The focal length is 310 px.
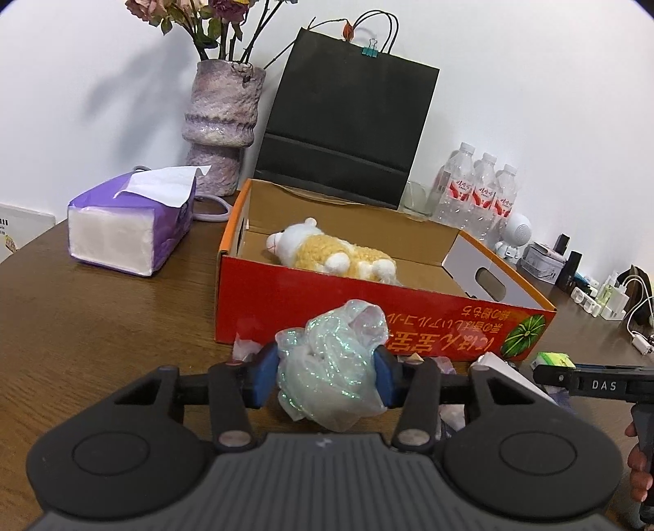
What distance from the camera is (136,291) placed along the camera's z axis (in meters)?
0.230

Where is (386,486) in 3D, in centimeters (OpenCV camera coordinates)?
(1.1, 3.8, 4.5)

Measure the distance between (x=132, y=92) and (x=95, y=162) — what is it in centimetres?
19.3

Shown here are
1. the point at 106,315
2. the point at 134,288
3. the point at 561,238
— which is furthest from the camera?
the point at 561,238

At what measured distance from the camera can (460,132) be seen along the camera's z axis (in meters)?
0.572

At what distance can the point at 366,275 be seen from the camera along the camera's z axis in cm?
28.4

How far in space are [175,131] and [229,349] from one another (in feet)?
1.782

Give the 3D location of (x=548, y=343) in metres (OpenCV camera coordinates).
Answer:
(0.324, 0.100, 0.349)

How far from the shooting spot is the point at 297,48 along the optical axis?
15.74 inches

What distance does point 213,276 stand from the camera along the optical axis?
28.7 centimetres

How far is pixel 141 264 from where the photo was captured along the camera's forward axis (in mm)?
240

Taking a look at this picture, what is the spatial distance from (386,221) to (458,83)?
40.1 cm

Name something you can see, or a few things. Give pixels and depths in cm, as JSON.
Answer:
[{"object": "black paper bag", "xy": [348, 114], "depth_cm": 45.9}, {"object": "purple tissue box", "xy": [131, 227], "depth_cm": 22.3}, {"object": "crumpled iridescent plastic bag", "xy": [331, 368], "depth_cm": 13.3}, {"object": "vase", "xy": [223, 131], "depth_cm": 44.2}, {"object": "red cardboard box", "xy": [414, 306], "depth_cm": 21.3}]

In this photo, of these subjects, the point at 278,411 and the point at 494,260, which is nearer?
the point at 278,411

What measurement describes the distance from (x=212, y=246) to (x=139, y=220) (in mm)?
122

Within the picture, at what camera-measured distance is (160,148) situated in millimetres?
552

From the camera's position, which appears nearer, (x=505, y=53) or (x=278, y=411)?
(x=278, y=411)

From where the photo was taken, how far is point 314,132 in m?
0.468
